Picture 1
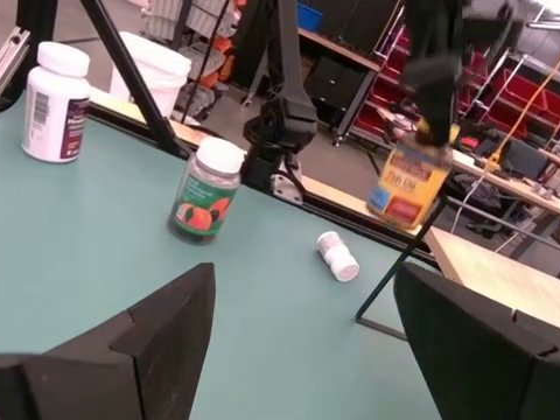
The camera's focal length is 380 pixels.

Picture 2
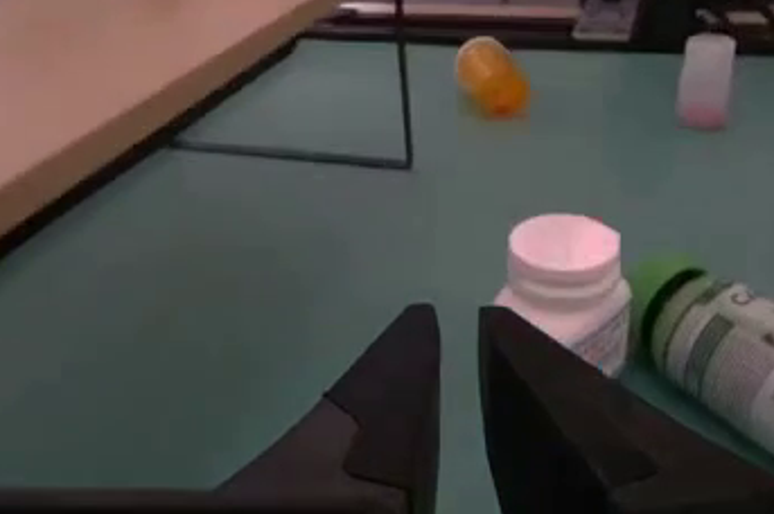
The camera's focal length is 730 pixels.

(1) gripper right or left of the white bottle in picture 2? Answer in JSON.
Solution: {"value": "left"}
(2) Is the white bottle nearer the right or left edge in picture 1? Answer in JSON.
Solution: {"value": "left"}
